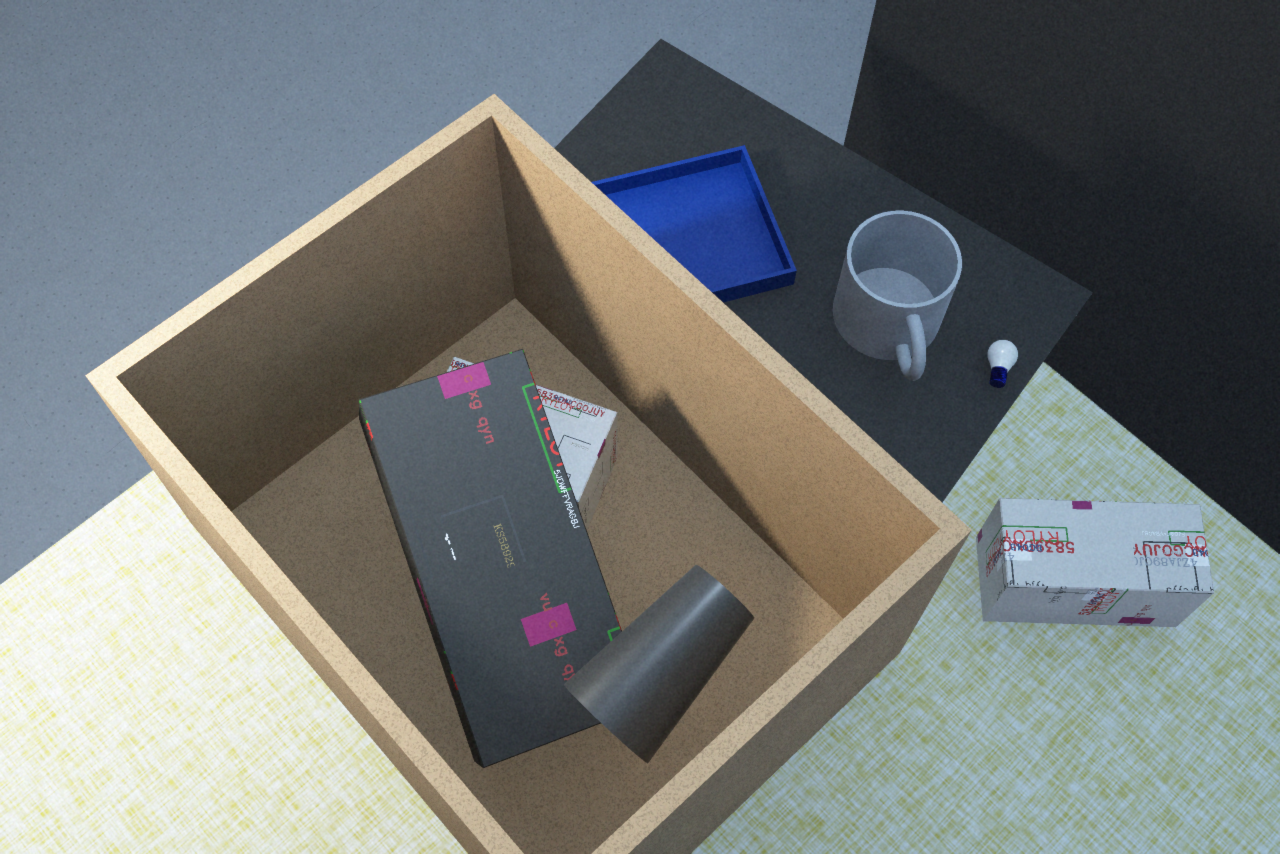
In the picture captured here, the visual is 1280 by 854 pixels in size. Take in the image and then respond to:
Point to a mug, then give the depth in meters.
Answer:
(898, 274), 1.089 meters

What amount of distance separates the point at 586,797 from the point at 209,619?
286 mm

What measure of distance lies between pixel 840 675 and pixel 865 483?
4.31 inches

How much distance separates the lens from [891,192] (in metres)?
1.13

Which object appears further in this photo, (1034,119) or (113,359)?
(1034,119)

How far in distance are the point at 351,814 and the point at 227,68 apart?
1.38 metres

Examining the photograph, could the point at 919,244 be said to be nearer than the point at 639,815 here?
No

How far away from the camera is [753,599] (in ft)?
3.19

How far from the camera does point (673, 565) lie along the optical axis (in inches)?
38.67

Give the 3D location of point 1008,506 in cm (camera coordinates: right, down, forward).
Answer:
(24.3, 5.2, 93.1)

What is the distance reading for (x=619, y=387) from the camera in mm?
1021

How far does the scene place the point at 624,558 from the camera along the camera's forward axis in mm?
984

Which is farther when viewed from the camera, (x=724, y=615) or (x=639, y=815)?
(x=724, y=615)

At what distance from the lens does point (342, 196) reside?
1.90 meters

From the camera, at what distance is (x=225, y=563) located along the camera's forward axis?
96.6 centimetres

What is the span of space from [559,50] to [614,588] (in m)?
1.23

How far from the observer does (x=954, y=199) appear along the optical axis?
1502 millimetres

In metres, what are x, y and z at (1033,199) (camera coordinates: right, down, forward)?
(0.390, -0.226, 1.403)
